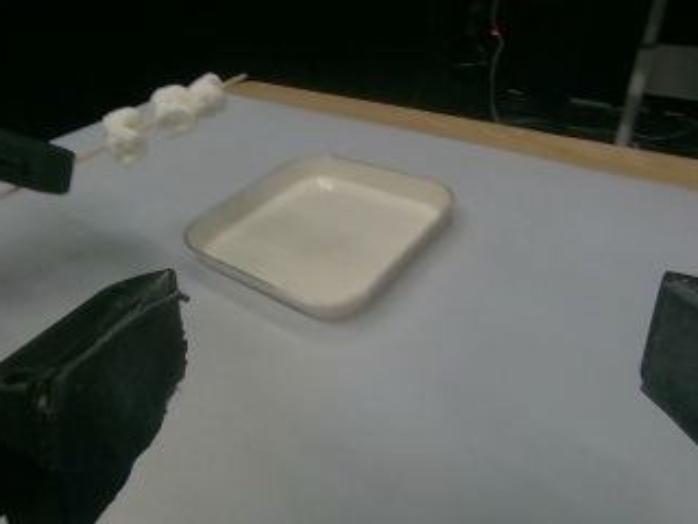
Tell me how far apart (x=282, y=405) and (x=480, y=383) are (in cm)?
9.7

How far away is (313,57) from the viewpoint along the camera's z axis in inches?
58.23

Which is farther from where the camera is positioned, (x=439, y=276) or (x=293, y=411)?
(x=439, y=276)

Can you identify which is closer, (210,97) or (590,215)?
(210,97)

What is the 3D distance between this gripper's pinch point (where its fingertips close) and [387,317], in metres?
0.161

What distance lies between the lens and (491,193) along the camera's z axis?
36.4cm

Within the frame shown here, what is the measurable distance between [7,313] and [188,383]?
0.496 feet

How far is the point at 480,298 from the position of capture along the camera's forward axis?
275 mm

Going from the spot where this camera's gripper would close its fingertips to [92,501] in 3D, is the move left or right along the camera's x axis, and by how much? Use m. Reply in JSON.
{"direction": "left", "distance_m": 0.046}

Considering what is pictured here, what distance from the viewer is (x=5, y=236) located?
38.3 cm

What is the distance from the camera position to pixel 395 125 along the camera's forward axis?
1.739ft

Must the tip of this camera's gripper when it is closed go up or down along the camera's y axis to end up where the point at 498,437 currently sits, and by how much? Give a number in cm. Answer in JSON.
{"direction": "down", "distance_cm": 7.1}

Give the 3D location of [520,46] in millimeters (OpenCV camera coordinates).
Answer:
(612, -767, 1666)

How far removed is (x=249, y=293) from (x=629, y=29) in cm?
165.8

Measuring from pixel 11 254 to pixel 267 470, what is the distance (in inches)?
11.26

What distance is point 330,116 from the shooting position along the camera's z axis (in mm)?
522

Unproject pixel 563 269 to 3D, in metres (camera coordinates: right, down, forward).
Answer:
(0.132, 0.005, 0.286)

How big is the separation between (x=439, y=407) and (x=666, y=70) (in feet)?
5.337

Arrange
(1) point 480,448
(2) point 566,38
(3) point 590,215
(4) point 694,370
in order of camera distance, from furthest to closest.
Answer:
(2) point 566,38
(3) point 590,215
(1) point 480,448
(4) point 694,370

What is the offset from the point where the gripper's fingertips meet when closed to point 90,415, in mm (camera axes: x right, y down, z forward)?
(-46, 14, -49)

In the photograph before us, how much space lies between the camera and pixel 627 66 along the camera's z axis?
1499 mm

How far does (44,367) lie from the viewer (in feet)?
0.191

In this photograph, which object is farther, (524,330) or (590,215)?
(590,215)

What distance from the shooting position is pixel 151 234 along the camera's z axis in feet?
1.198

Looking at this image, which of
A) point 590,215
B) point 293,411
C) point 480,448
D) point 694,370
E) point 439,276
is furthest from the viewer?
point 590,215

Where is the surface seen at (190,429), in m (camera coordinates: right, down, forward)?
(-0.075, 0.079, 0.226)

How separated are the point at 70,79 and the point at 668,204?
1.142 meters
